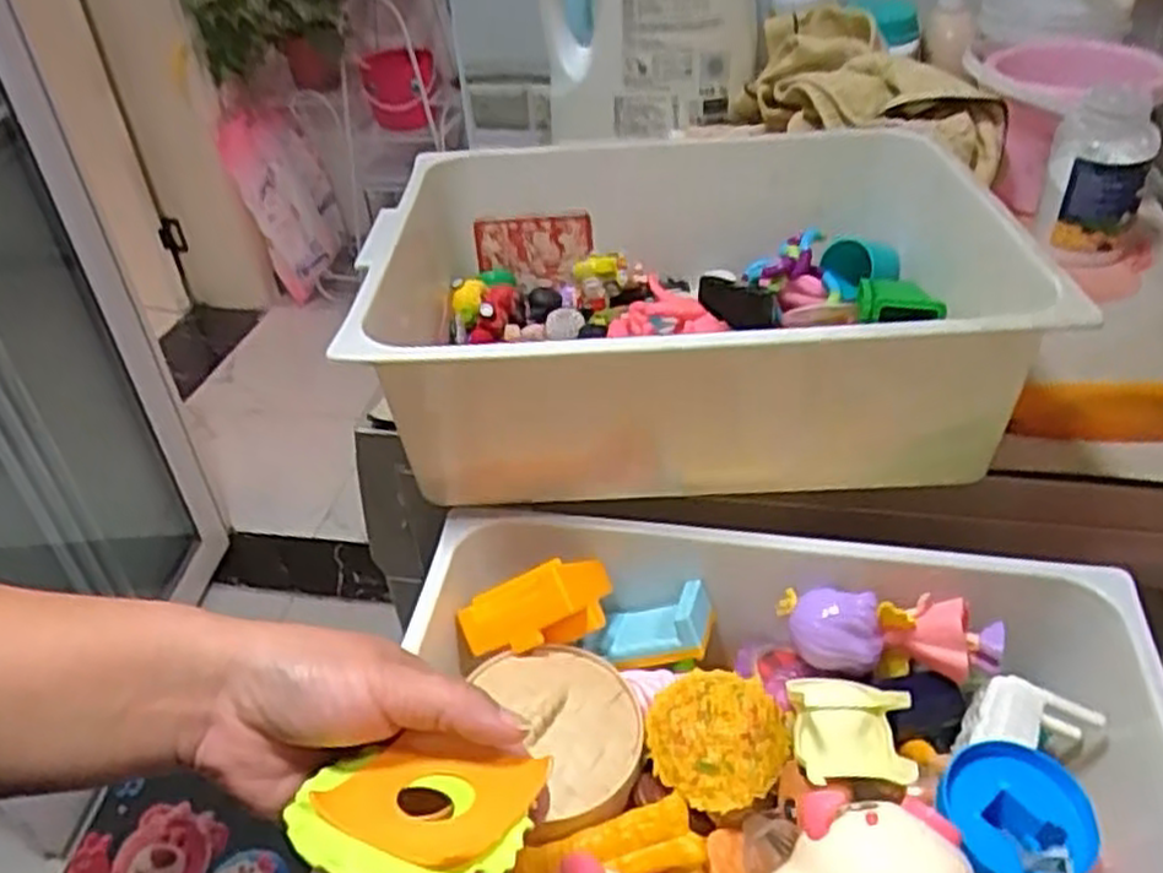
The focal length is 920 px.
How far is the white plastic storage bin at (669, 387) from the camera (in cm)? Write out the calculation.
Endpoints: (329, 344), (1100, 314)
Actual size ≈ 48.8 cm
Size in the image = √((1100 − 329)² + (344 − 314)²) = 772 px
Distance from the camera = focal length × actual size ÷ size in the image = 920 × 48.8 ÷ 772 = 58.2 cm
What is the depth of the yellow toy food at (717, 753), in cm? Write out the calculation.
Endpoints: (715, 669), (715, 819)
Actual size ≈ 7.4 cm
Size in the image = 819 − 669 = 150 px
Distance from the camera = focal length × actual size ÷ size in the image = 920 × 7.4 ÷ 150 = 45.4 cm
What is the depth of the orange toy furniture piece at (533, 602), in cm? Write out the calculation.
Endpoints: (464, 643), (610, 578)
Actual size ≈ 8.5 cm
Size in the image = √((610 − 464)² + (643 − 578)²) = 160 px
Distance from the camera = focal length × actual size ÷ size in the image = 920 × 8.5 ÷ 160 = 48.9 cm
